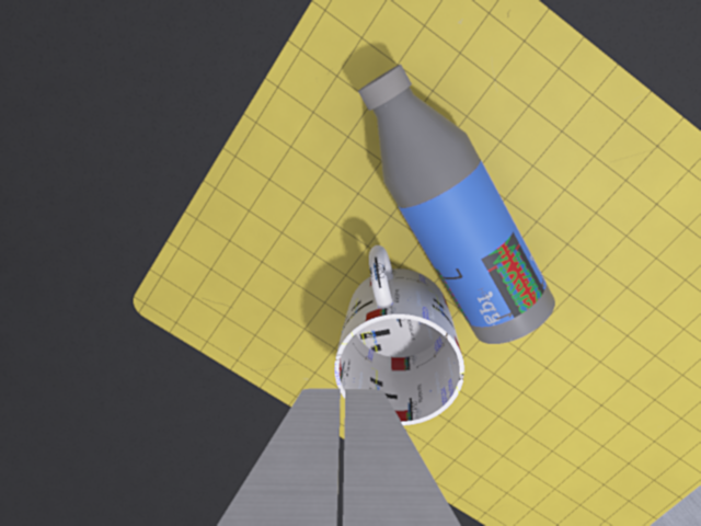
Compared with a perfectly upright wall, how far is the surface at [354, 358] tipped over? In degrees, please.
3

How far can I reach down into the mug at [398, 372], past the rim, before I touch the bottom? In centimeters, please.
7.6

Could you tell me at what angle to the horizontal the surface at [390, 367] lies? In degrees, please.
87

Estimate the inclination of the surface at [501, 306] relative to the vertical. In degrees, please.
86

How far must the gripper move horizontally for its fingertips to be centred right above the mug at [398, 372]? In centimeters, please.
13.7

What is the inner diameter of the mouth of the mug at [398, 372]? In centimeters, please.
7.6

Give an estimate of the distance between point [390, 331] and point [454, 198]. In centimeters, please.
13.6

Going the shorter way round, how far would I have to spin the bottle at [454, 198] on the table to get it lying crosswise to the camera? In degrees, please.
59

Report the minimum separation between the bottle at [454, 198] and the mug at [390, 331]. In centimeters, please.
0.7

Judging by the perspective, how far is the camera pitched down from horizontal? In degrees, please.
68

